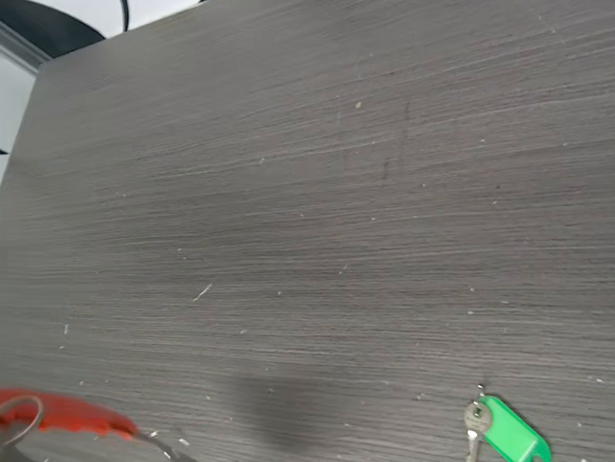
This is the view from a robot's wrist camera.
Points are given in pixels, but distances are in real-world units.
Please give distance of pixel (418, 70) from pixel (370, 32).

around 7.0 centimeters

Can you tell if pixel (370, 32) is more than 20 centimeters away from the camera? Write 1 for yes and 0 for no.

1

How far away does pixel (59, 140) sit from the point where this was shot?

around 63.8 centimeters

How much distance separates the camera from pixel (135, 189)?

around 51.2 centimeters

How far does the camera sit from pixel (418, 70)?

around 36.3 centimeters

